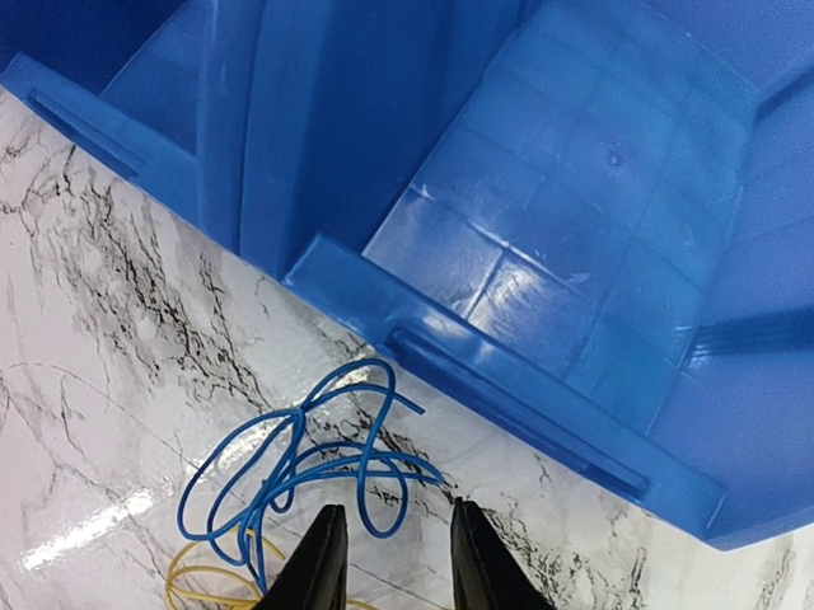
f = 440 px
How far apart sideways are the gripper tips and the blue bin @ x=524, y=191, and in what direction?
4.6 centimeters to the right
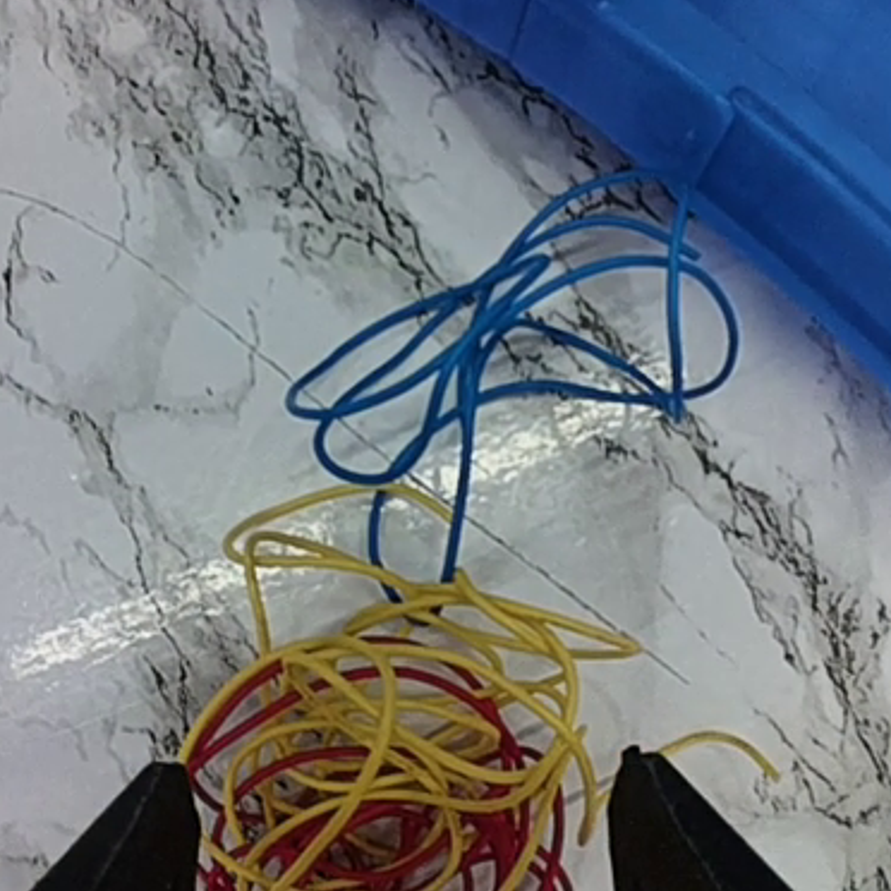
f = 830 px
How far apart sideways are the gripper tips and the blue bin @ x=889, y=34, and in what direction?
13.7 centimeters to the right
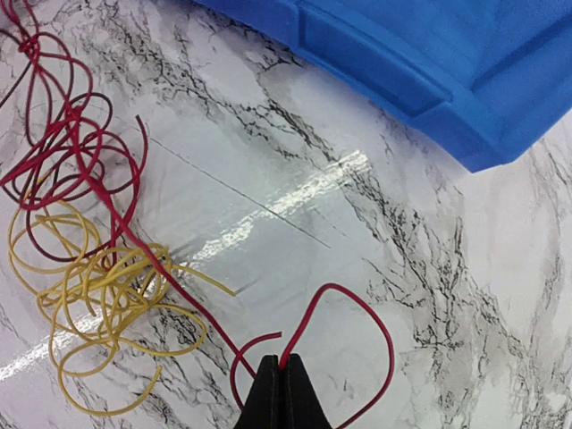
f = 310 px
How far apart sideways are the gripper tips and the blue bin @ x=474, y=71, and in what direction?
12.9 centimeters to the right
